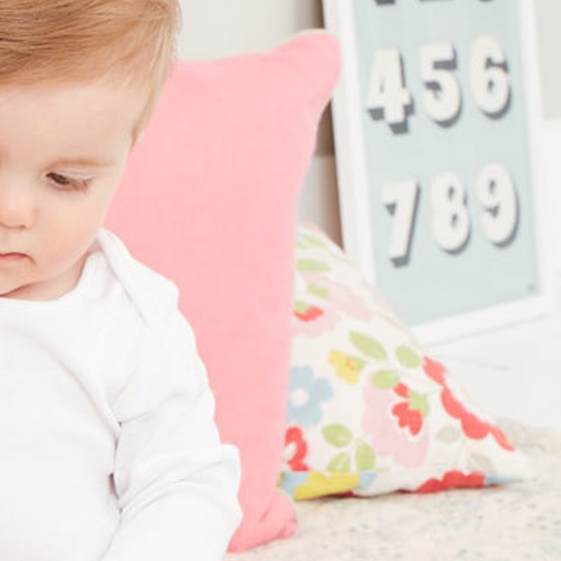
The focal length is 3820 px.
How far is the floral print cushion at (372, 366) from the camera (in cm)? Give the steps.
Edge pixels: (310, 226), (310, 502)
True size ≈ 16.7 cm
Apparent size = 502 − 226 = 276 px
Depth = focal length × true size / apparent size = 3820 × 16.7 / 276 = 231.1 cm
